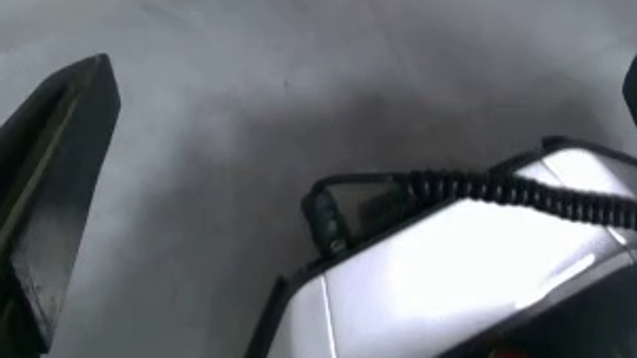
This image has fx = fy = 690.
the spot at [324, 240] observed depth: 511 millimeters
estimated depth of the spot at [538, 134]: 746 millimeters
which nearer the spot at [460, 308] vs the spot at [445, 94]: The spot at [460, 308]
